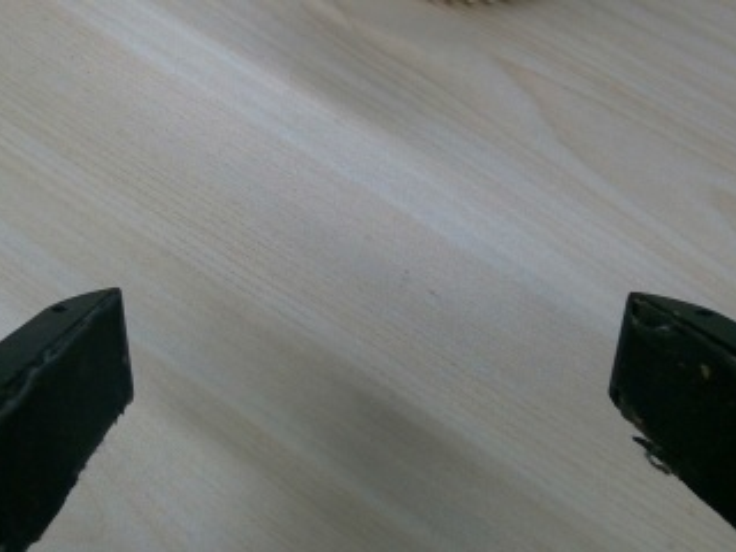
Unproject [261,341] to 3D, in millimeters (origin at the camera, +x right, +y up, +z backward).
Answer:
(-33, -20, -151)

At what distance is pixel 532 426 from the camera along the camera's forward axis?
155mm

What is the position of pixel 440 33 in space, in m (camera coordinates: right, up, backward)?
(0.026, 0.089, -0.186)

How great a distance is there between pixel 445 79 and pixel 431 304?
0.082 m

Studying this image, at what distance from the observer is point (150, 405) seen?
14.2 cm

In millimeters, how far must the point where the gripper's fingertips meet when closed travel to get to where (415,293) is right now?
50

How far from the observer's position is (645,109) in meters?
0.187

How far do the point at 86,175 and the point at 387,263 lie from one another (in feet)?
0.339

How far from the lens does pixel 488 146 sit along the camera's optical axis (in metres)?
0.177

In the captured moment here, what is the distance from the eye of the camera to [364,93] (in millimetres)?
176

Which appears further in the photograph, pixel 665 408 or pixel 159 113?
pixel 159 113

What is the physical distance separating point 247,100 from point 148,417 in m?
0.109

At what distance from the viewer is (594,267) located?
0.170 m

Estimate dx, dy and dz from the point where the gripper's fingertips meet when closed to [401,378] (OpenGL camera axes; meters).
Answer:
(0.011, -0.025, -0.041)

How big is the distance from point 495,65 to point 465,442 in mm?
131

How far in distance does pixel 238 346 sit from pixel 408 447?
59mm

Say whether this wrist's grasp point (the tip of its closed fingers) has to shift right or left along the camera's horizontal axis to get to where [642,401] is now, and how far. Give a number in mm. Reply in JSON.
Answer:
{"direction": "right", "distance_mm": 48}

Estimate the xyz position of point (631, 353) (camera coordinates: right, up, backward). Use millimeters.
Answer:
(45, -13, -90)

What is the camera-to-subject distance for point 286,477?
14.2cm

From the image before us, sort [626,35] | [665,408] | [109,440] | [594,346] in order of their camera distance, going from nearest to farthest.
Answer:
1. [665,408]
2. [109,440]
3. [594,346]
4. [626,35]

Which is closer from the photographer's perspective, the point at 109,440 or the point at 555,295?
the point at 109,440

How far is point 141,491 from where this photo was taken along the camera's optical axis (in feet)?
0.448

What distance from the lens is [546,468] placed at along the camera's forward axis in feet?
0.500

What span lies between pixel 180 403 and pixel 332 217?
0.075 m

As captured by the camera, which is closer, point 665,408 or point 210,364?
point 665,408

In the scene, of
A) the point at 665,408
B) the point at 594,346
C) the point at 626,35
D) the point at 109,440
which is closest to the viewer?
the point at 665,408

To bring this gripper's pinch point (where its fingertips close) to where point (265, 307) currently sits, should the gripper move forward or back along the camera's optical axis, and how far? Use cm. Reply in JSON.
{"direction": "forward", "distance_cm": 4.1}
